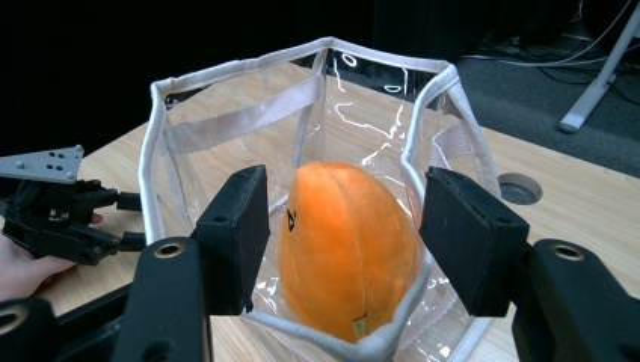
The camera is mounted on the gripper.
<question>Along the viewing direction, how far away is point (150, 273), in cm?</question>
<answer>6.1 centimetres</answer>
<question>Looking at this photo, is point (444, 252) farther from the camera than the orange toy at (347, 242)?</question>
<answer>no</answer>
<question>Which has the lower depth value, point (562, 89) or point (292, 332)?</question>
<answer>point (292, 332)</answer>
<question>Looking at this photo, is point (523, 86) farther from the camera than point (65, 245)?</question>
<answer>yes</answer>
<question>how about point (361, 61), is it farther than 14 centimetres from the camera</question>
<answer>yes</answer>
